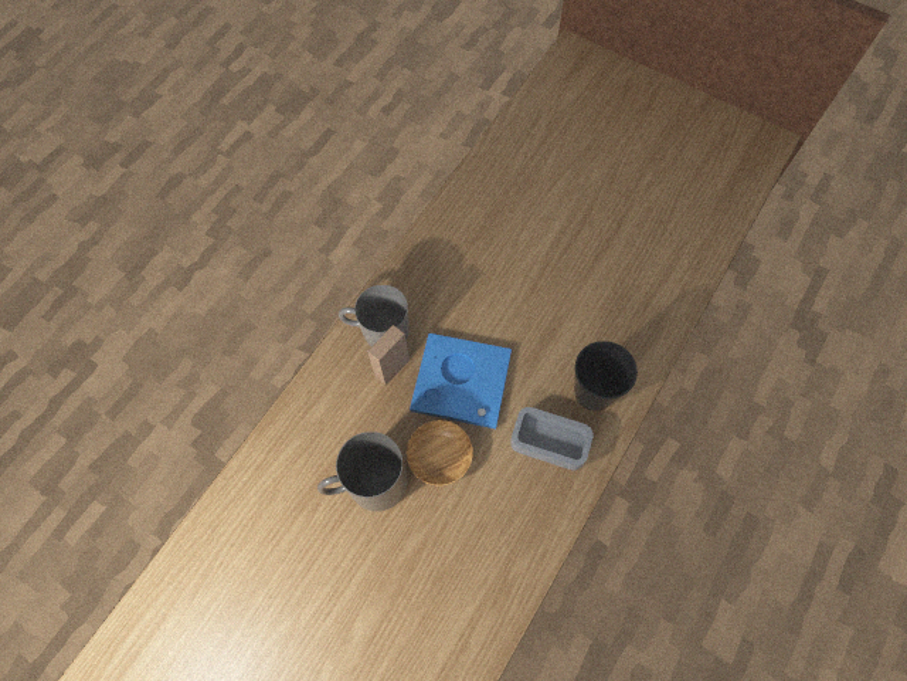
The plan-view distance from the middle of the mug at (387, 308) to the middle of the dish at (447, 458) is 232 mm.
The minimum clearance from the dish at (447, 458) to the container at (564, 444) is 61 mm.
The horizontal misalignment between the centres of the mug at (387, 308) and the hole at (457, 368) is 140 mm.
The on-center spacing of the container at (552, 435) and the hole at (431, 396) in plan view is 196 mm.
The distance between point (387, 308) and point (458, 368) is 159 mm.
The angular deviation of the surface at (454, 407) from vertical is 90 deg.
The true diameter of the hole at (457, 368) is 54 mm.
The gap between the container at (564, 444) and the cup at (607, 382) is 31 mm.
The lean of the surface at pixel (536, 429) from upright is 89 deg.
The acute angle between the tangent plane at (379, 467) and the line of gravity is 90 deg.
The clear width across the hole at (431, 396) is 28 mm.
